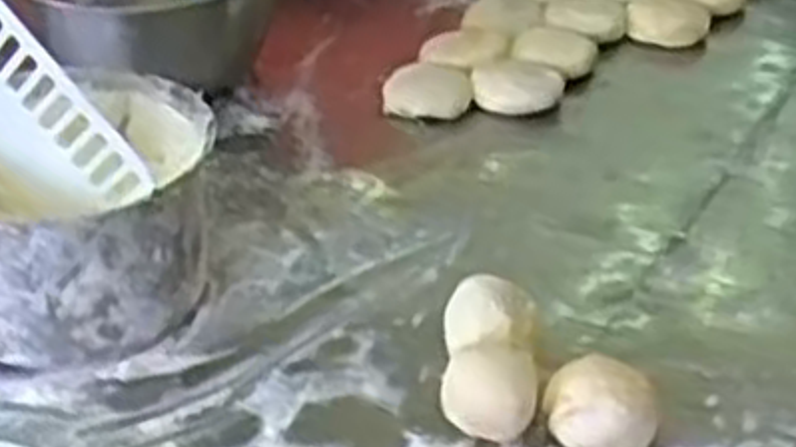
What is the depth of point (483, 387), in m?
0.561
